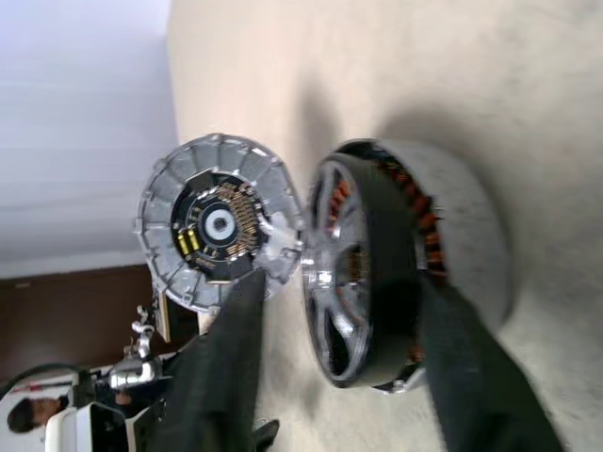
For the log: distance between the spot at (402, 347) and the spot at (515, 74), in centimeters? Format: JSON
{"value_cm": 8.1}
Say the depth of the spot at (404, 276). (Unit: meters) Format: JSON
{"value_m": 0.095}
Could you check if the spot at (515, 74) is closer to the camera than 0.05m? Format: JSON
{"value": false}
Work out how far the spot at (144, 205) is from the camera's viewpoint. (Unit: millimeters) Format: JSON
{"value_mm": 173}
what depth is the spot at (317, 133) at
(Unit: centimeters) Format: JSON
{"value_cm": 20.8}
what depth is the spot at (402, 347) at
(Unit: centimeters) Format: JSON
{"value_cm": 9.8}
